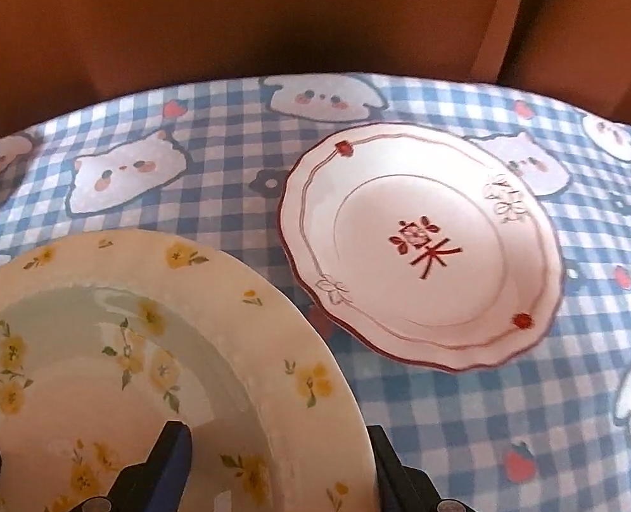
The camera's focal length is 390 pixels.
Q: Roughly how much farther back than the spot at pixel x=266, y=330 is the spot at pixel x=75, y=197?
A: approx. 15.6 cm
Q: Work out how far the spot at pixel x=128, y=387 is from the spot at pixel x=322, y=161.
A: approx. 17.6 cm
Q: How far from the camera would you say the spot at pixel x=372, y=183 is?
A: approx. 26.1 cm
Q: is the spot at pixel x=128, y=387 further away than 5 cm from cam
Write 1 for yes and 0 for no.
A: 1
